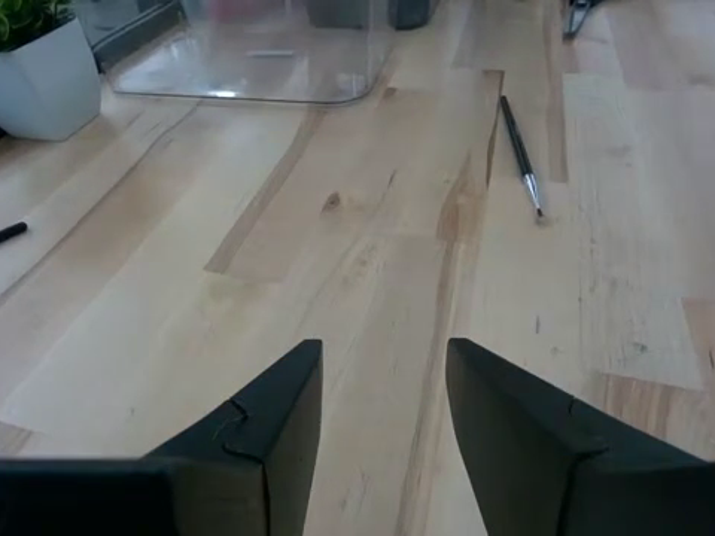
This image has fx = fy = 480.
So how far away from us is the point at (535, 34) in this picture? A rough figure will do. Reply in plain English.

The camera is 0.44 m from the point at (535, 34).

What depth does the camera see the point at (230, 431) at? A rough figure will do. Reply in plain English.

Roughly 0.06 m from the viewpoint.

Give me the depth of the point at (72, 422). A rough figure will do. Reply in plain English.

It's about 0.18 m away.

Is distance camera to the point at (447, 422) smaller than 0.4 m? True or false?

True

